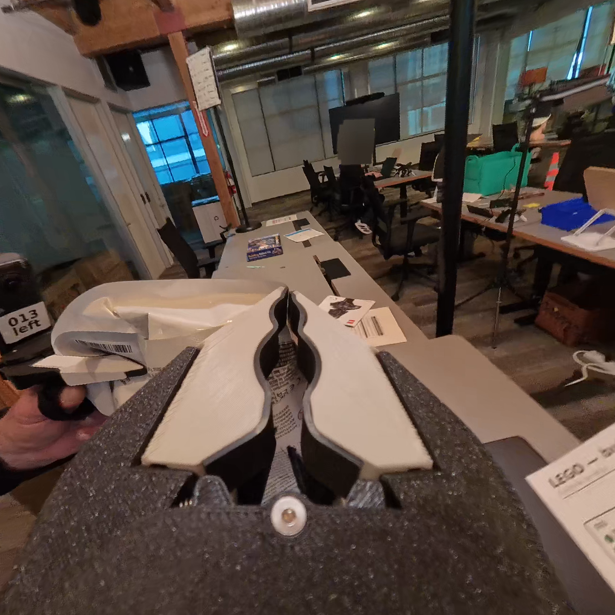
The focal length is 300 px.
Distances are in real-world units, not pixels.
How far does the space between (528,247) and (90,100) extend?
5.47 metres

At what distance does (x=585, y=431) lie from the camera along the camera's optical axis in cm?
147.8

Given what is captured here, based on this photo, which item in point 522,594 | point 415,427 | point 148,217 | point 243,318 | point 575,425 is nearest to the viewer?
point 522,594

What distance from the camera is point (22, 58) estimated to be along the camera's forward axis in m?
2.75

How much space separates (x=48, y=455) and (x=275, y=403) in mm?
270

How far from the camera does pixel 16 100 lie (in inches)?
106.75

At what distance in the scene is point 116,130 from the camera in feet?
14.14

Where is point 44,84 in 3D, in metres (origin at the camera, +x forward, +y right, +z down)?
(3.099, -2.728, -2.284)

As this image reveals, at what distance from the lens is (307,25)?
205.58 inches

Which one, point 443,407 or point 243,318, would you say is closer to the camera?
point 443,407

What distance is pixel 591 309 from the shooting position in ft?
6.31

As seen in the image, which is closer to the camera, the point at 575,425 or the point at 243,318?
the point at 243,318

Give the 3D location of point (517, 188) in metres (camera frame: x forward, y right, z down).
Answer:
(1.849, 1.186, -0.664)

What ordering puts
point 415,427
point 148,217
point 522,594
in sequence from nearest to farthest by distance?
point 522,594
point 415,427
point 148,217

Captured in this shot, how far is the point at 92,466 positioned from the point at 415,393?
0.08 metres

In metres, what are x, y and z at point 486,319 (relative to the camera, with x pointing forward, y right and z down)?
(2.356, 1.327, 0.108)

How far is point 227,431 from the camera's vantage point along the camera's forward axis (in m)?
0.07

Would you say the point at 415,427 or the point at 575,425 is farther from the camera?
the point at 575,425

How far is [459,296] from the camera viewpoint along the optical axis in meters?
2.67

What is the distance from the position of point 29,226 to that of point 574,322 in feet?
13.49

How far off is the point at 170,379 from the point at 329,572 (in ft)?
0.19

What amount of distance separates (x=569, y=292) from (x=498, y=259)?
3.973 ft

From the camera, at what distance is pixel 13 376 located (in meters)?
0.22
